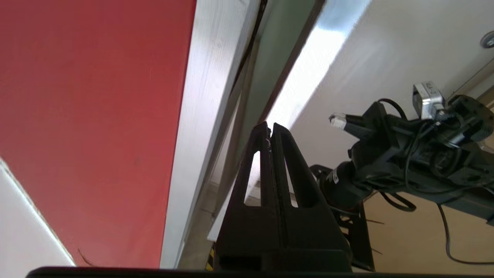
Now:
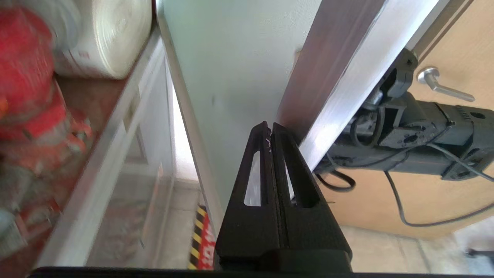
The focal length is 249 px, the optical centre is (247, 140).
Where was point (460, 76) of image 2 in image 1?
out of view
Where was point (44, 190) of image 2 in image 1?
hidden
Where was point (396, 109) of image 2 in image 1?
[468, 152]
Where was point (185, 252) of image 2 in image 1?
[205, 252]
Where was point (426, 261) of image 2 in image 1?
out of view
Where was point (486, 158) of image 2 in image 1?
out of view
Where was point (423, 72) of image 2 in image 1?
hidden
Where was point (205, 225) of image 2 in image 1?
hidden
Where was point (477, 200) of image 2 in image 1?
out of view
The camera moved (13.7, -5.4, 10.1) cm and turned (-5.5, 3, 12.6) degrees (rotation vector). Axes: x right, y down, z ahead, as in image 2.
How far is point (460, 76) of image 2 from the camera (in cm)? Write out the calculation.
In image 1: out of view, so can't triangulate
Depth by eye ≈ 66.3 cm
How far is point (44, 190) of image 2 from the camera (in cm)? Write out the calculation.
In image 1: hidden, so can't triangulate
Depth by eye ≈ 32.5 cm
